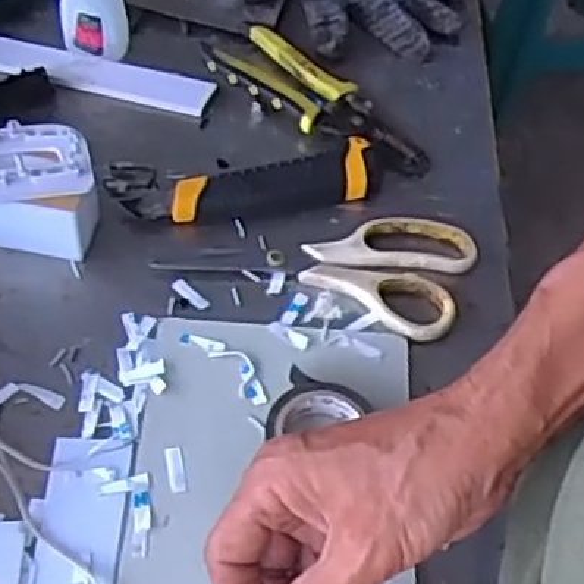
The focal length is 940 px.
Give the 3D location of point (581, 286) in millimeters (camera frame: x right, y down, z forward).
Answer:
(109, -2, 353)

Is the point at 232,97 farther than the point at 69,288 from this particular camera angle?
Yes

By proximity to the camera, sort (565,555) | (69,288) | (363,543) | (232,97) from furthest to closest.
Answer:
(232,97)
(69,288)
(363,543)
(565,555)

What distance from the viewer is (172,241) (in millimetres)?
568

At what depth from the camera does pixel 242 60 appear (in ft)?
2.130

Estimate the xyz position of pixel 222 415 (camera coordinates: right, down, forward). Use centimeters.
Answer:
(-3.6, 6.5, 48.9)

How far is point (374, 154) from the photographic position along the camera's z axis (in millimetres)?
615

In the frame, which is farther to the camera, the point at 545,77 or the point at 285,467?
the point at 545,77

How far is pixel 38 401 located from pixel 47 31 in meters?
0.312

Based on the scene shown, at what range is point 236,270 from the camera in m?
0.552

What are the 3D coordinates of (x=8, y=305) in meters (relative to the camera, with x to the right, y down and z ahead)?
(-0.159, 0.008, 0.530)

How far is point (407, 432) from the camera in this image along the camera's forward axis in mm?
345

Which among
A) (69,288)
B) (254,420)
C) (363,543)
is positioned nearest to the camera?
(363,543)

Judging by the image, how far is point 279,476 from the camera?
35.8cm

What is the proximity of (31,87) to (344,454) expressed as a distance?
39.2cm

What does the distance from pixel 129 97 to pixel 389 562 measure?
1.347 ft

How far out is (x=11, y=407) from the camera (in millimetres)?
489

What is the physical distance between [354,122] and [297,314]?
0.162m

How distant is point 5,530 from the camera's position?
443mm

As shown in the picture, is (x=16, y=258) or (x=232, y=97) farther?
(x=232, y=97)

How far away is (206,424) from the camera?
0.484m

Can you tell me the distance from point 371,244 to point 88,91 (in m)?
0.224

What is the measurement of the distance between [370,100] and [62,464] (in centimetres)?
32.8
